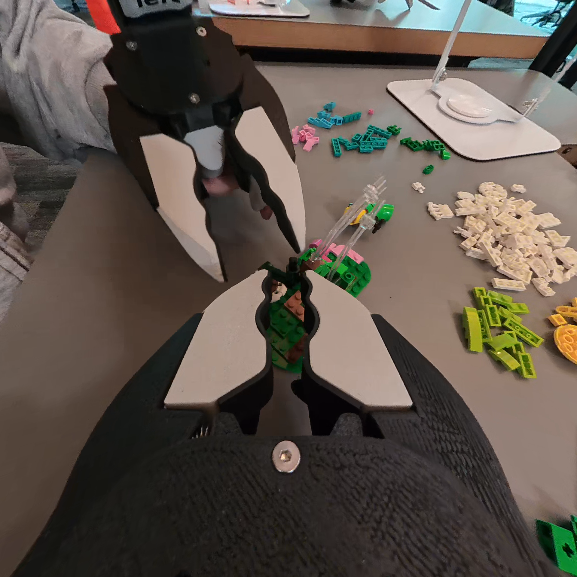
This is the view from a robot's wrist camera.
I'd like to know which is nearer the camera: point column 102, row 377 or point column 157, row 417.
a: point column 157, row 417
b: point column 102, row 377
a
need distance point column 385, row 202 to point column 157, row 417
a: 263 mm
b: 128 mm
a
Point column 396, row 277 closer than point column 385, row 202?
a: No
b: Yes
b
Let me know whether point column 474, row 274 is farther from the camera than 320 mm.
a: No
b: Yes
a
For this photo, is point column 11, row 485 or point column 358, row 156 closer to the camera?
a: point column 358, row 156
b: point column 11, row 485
b
